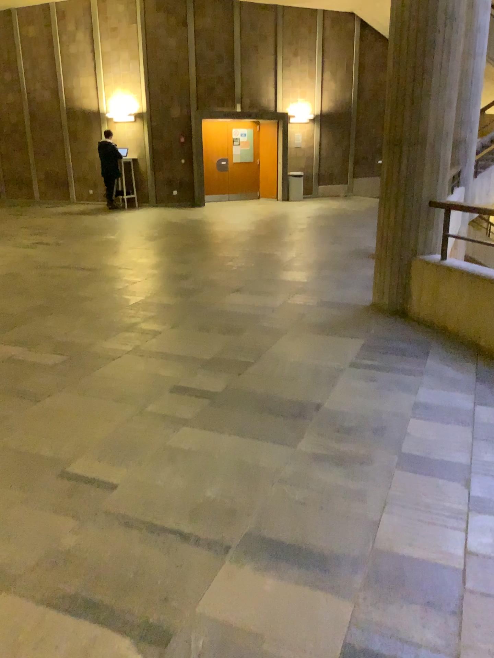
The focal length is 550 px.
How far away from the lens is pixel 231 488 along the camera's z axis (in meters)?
2.28

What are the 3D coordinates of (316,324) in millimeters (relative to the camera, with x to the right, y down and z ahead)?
(562, 17, 4363)

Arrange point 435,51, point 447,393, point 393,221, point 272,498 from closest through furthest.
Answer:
point 272,498
point 447,393
point 435,51
point 393,221

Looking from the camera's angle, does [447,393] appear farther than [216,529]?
Yes

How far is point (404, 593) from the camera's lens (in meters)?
1.72

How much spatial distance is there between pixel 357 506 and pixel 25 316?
137 inches

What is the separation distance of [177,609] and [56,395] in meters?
1.78

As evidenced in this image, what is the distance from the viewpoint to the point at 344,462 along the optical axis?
2.46m

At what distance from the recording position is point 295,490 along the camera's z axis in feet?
7.40

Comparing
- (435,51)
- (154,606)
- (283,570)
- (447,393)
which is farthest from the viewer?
(435,51)

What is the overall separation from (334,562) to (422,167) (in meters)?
3.28

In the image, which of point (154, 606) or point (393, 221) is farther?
point (393, 221)

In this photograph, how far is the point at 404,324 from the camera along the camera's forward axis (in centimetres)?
441

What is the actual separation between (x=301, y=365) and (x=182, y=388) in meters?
0.81

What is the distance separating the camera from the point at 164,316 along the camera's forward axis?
456cm

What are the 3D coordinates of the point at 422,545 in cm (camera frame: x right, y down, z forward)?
(62, 79, 193)

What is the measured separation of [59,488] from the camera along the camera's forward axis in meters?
2.28

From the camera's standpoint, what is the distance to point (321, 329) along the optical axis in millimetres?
4246

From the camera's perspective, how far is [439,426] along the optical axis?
2.75 metres

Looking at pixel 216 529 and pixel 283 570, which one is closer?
pixel 283 570

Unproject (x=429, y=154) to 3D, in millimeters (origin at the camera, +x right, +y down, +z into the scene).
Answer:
(1411, -1288, 4203)

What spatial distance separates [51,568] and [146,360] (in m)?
1.90

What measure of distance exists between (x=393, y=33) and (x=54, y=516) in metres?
4.11
